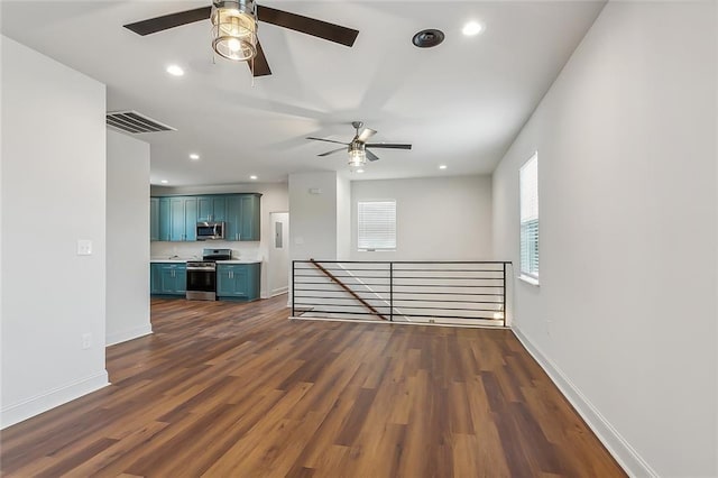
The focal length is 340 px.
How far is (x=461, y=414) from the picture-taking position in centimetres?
254

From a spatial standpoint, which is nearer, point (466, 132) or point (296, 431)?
point (296, 431)

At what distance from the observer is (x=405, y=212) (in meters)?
7.86

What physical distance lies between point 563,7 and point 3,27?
12.2 feet

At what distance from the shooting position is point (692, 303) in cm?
142

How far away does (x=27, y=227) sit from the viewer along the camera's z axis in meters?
2.55

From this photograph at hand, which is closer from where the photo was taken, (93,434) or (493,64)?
(93,434)

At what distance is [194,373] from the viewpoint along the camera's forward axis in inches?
133

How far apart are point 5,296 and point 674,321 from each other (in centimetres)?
400

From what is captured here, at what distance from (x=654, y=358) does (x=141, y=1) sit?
3467 millimetres

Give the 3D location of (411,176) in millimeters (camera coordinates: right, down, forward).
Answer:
(1164, -1390, 7641)

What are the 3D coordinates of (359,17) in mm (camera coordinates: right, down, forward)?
(4, -1445, 2232)

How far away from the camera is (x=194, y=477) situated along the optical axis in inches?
72.7

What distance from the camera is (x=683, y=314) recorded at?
1.48m

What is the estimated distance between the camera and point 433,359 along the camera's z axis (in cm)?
375

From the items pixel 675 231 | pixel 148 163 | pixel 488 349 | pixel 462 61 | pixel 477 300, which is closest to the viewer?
pixel 675 231

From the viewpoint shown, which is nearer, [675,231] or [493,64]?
[675,231]

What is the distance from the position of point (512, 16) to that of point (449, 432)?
2.76 m

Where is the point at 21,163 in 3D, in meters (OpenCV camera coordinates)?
(-2.49, -0.56, 2.53)

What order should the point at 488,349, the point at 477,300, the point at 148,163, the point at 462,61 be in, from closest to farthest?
1. the point at 462,61
2. the point at 488,349
3. the point at 148,163
4. the point at 477,300

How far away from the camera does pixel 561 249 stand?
2.92m

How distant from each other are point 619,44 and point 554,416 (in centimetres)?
247

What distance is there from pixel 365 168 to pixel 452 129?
2599 mm
